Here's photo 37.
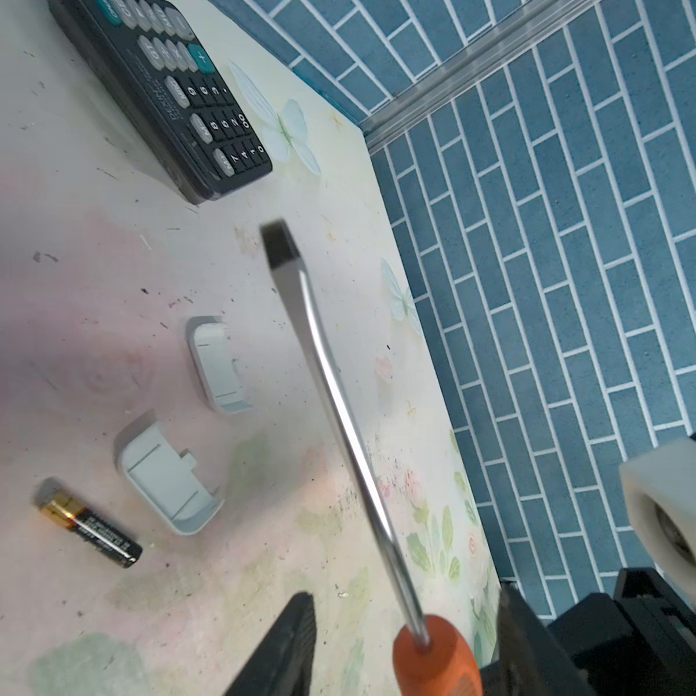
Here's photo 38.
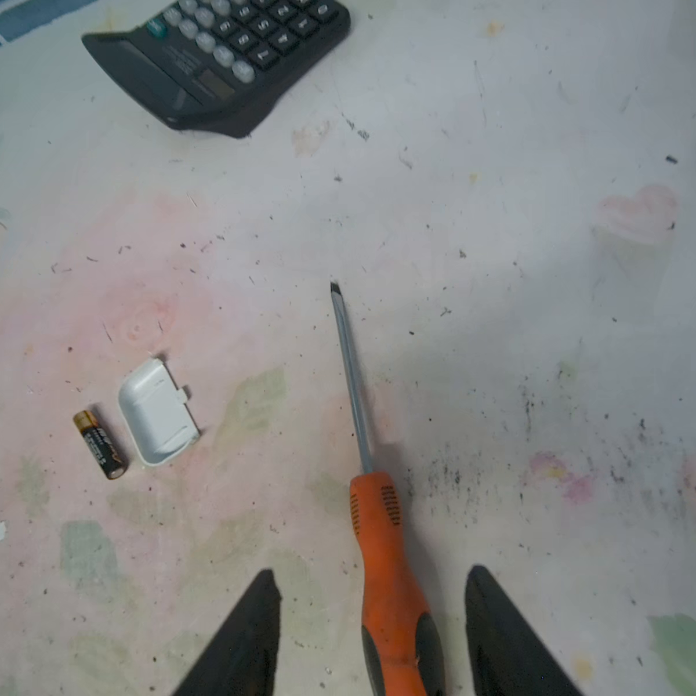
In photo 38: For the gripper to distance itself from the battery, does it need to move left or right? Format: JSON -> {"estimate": "right"}
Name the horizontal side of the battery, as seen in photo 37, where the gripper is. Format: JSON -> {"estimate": "right"}
